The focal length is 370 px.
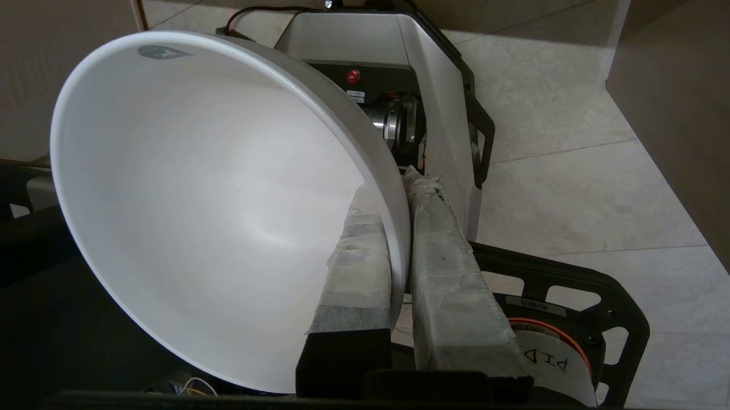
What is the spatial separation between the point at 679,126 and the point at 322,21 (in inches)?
25.05

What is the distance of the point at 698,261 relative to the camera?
102.3 cm

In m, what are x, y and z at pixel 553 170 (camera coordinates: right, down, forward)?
(0.508, -0.105, 1.010)

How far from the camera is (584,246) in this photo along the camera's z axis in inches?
43.36

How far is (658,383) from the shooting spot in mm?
1307

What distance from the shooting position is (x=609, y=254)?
108.9 cm

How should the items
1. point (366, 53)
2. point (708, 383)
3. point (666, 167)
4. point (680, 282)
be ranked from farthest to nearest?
point (708, 383) → point (680, 282) → point (366, 53) → point (666, 167)

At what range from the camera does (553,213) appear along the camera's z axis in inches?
42.34

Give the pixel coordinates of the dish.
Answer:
(217,210)

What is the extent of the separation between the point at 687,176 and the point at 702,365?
120.2cm

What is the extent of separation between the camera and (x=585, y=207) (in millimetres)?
1036

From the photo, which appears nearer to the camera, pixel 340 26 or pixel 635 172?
pixel 340 26

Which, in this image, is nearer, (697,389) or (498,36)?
(498,36)

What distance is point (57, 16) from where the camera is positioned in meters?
0.943

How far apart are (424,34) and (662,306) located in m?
1.105

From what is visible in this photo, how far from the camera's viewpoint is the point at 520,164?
1.030 meters

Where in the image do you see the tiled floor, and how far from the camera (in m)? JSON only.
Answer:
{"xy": [570, 187], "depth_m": 1.021}

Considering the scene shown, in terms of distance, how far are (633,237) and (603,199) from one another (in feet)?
0.511

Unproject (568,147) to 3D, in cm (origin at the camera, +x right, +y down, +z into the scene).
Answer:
(52.6, -16.0, 96.5)
